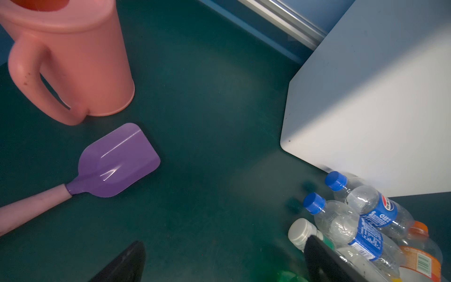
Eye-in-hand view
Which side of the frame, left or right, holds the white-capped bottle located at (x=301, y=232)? Right
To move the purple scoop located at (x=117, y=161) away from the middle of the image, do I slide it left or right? Left
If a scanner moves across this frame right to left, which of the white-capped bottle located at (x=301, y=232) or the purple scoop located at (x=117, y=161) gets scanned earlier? The white-capped bottle
